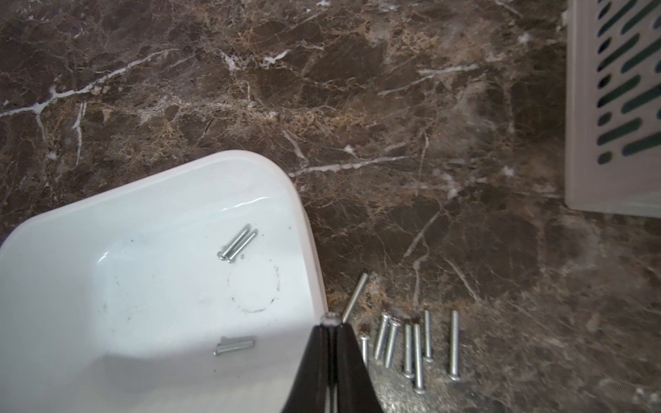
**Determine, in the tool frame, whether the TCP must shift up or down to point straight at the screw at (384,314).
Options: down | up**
down

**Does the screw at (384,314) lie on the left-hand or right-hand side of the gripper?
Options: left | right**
right

